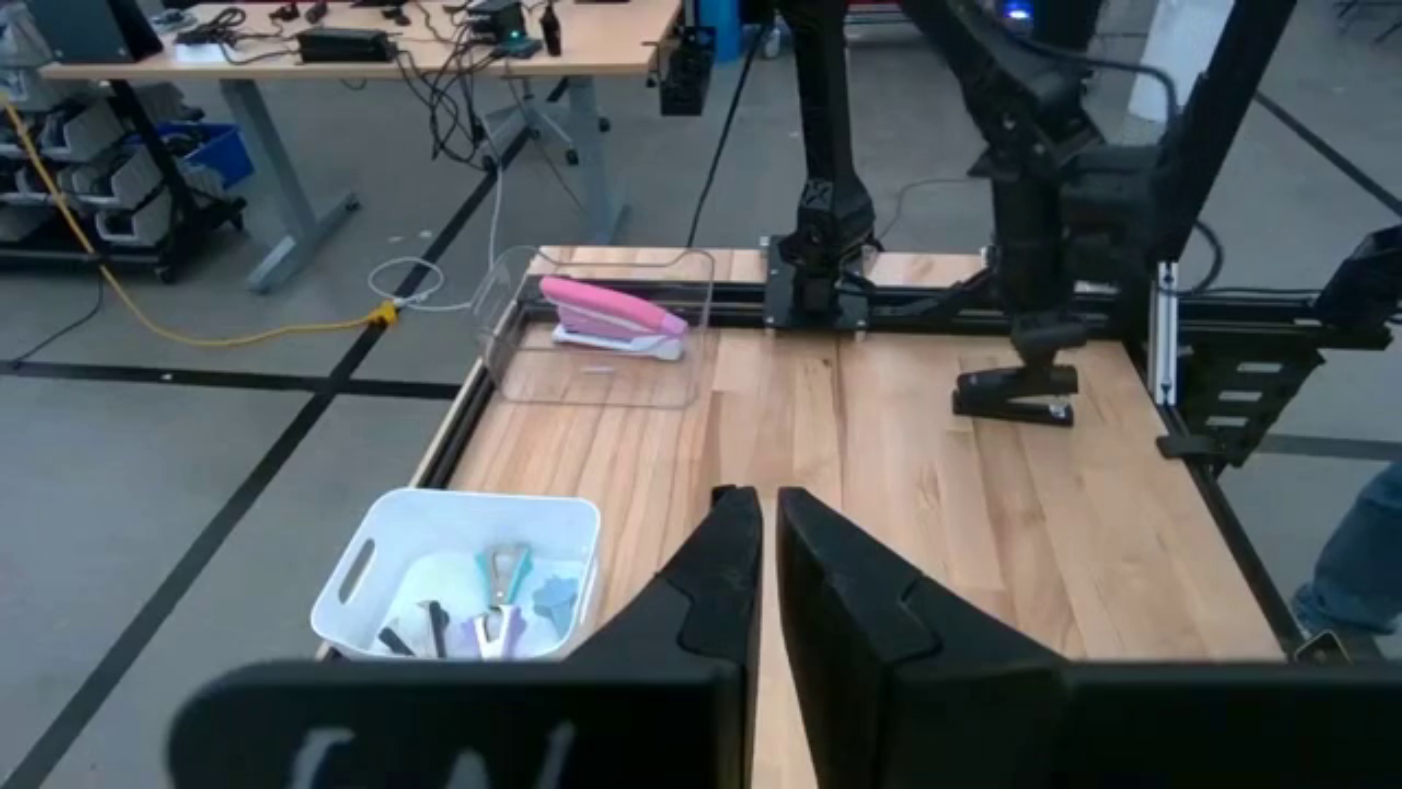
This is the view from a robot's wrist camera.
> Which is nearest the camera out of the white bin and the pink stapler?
The white bin
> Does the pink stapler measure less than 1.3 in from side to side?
No
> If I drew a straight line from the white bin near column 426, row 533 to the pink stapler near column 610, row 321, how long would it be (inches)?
12.5 in
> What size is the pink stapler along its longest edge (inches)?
6.0 in
